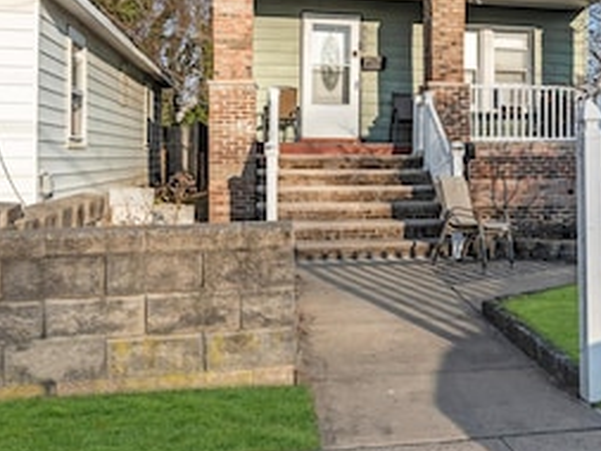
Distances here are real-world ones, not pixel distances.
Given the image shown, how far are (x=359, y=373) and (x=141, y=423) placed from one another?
135cm

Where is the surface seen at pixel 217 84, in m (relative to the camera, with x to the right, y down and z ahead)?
(-1.14, -2.04, 10.77)

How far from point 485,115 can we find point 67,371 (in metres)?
8.46

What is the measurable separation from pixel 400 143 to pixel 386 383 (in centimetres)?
867

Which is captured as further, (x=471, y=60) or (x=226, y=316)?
(x=471, y=60)

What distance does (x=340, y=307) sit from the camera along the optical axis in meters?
6.32

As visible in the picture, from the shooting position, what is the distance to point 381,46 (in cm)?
1282

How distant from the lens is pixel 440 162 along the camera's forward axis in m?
10.0

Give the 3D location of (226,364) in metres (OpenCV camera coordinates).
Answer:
(-0.37, 0.73, 4.18)

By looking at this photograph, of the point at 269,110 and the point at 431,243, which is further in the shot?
the point at 269,110

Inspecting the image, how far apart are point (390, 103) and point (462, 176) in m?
3.69

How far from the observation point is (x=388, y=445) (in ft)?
11.3

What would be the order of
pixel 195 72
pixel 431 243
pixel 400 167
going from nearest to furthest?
pixel 431 243
pixel 400 167
pixel 195 72

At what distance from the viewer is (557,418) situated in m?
3.66

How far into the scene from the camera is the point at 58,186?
10.2 m

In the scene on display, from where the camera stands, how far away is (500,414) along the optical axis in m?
3.79

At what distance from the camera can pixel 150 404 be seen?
397 cm

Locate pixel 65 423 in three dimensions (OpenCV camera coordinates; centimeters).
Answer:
(-107, 91, 379)

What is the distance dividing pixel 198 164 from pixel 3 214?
13.6 metres

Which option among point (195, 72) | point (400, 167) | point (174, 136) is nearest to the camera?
point (400, 167)

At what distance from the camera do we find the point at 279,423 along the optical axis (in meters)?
3.68

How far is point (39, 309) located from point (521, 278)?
4.92m

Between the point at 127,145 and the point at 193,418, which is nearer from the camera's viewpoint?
the point at 193,418
